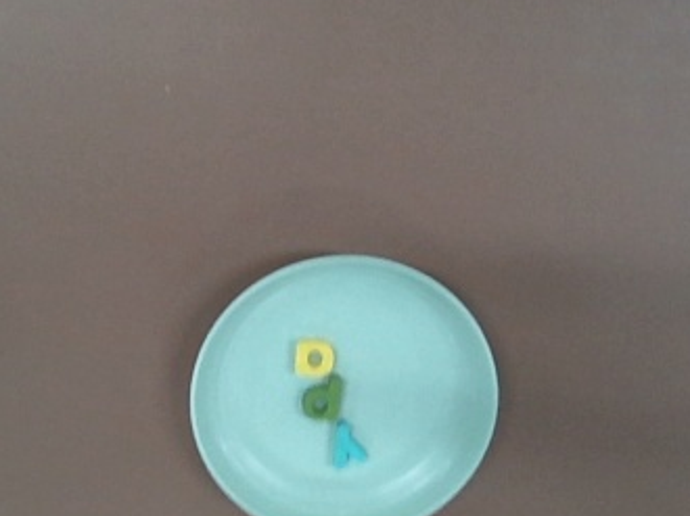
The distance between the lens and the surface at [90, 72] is 485mm.
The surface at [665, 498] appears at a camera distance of 576mm.
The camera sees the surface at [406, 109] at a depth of 502mm.
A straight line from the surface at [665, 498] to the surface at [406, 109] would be 332mm long.
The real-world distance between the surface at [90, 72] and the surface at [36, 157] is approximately 63mm.
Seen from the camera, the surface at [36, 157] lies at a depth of 494mm.
